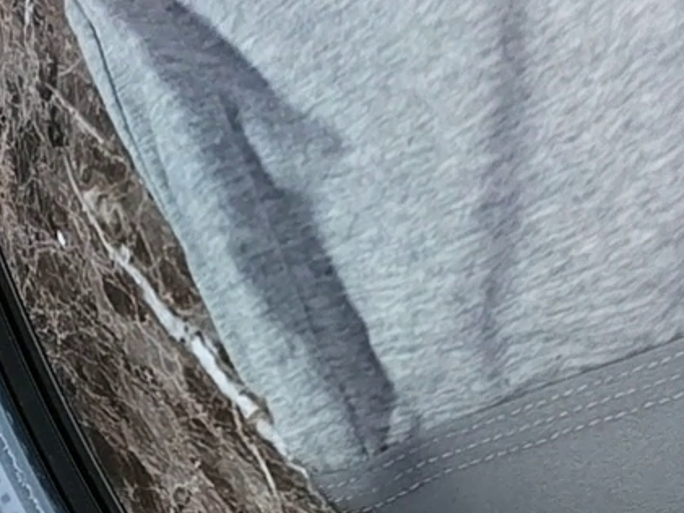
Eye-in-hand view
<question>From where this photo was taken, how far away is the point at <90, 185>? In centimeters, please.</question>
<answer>14.6cm.</answer>
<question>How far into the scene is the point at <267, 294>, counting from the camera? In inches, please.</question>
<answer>4.1in.</answer>
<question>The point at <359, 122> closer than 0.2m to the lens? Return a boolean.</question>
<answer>True</answer>
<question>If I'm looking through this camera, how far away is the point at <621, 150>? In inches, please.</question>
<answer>2.9in.</answer>
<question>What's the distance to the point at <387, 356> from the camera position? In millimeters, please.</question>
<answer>98mm.</answer>
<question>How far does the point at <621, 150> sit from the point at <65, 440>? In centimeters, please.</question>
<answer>19.8cm.</answer>
